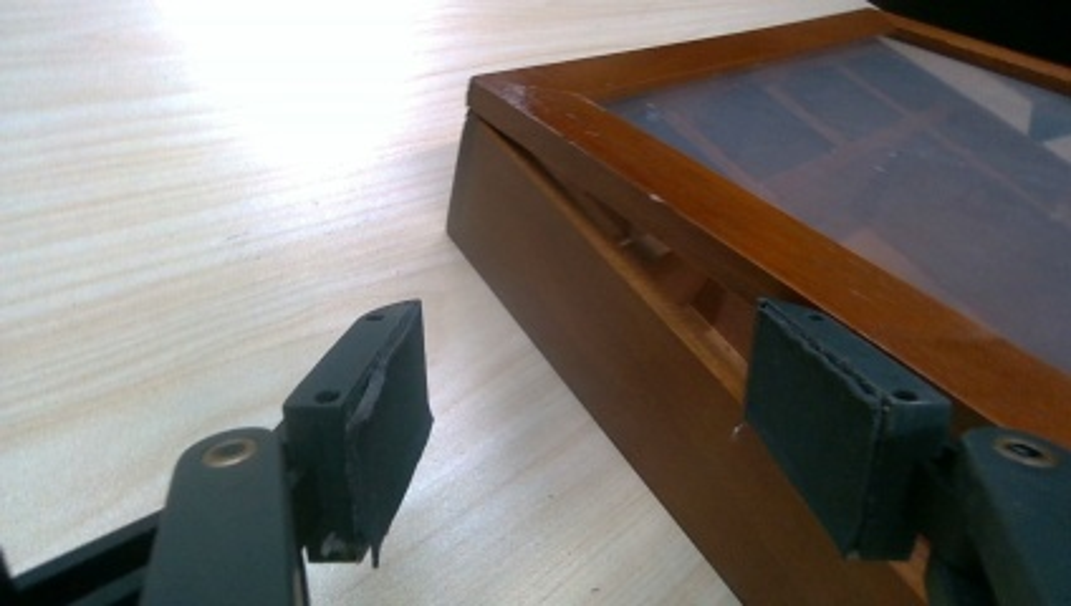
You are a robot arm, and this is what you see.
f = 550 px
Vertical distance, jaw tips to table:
5.5 cm.
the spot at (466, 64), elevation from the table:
0.0 cm.
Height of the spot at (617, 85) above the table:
5.6 cm.
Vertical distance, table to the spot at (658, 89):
5.3 cm.
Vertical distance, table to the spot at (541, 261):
2.9 cm.
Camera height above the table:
14.4 cm.
